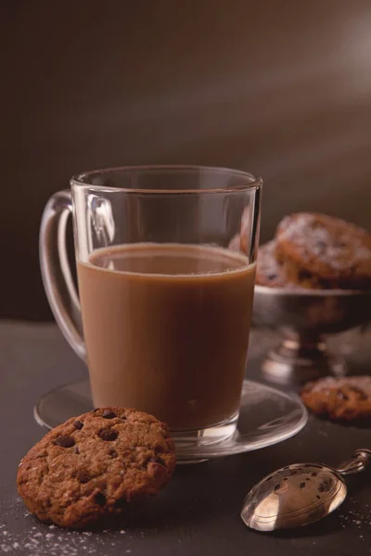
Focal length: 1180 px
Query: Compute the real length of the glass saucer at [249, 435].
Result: About 12.1cm
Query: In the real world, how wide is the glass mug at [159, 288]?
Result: About 8.9cm
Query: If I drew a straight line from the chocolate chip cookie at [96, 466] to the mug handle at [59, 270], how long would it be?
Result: About 13.3cm
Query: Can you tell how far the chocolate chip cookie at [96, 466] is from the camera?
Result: About 45.2cm
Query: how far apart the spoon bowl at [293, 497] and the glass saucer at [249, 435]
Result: About 6.3cm
